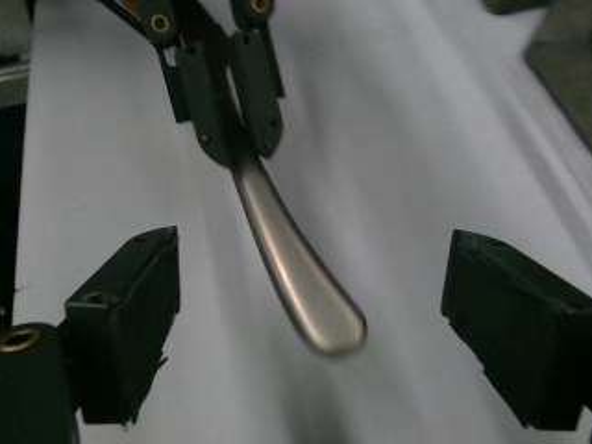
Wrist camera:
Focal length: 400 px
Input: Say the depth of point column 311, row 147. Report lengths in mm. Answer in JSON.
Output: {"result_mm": 198}
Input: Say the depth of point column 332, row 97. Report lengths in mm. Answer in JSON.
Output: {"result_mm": 212}
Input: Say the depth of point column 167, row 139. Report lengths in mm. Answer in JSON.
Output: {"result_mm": 201}
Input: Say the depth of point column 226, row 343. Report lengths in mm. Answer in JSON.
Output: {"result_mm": 157}
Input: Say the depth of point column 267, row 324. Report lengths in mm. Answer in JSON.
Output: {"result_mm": 160}
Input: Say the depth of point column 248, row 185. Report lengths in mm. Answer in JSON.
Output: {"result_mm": 138}
